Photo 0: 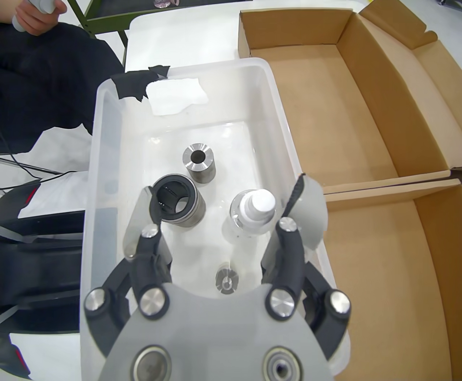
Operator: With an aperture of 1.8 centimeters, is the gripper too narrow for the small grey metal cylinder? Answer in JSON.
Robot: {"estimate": true}
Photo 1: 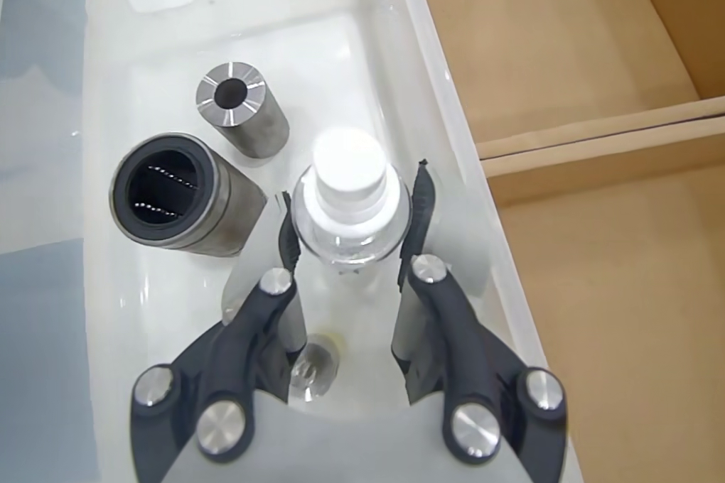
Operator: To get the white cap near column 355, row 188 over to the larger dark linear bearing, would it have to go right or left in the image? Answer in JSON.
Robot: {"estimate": "left"}
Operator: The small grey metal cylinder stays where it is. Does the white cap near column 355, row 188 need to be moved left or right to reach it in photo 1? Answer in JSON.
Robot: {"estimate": "left"}
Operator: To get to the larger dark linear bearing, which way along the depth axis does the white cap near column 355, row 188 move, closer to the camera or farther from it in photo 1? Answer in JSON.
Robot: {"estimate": "farther"}
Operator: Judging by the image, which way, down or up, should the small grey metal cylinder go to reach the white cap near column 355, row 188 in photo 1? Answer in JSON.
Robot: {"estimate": "down"}
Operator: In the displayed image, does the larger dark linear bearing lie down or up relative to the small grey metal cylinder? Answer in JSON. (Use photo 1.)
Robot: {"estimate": "down"}
